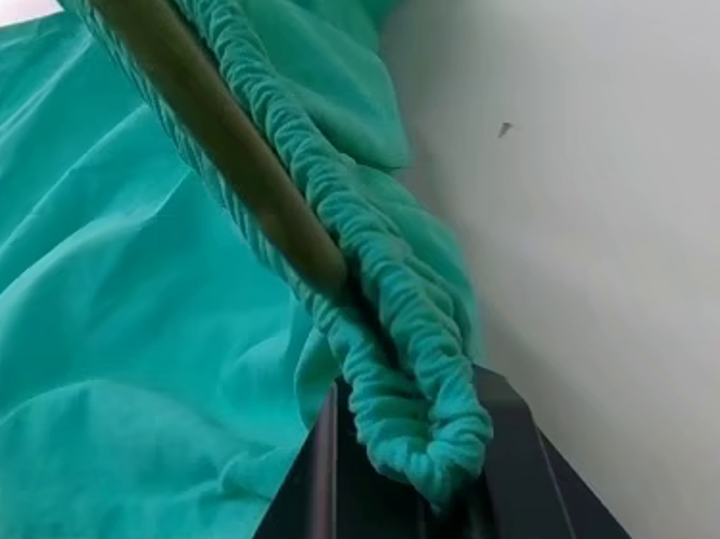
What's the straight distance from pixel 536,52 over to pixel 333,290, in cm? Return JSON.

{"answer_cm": 15.7}

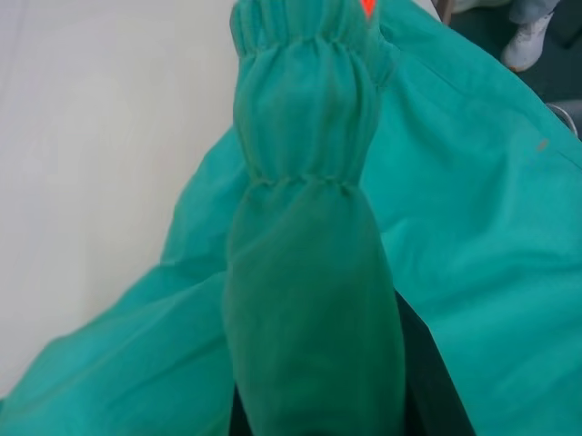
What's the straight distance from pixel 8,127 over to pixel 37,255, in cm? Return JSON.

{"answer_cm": 11.9}

